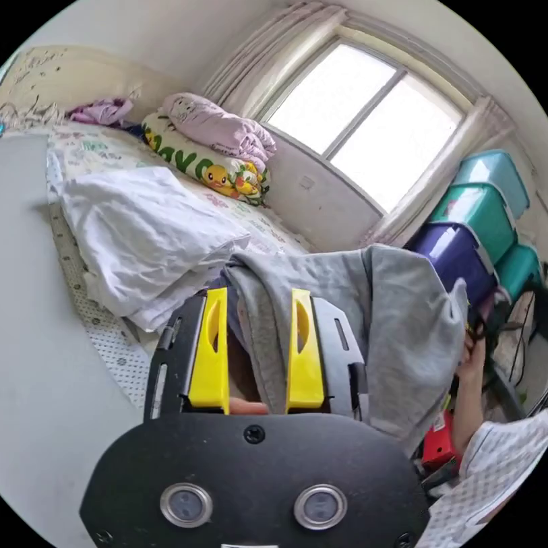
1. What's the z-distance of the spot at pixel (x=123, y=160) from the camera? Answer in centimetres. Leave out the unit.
68.6
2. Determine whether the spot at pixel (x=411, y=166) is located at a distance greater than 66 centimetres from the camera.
Yes
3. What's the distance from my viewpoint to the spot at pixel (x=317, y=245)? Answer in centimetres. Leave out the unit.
184.5
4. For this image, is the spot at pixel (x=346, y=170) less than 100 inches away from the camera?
Yes
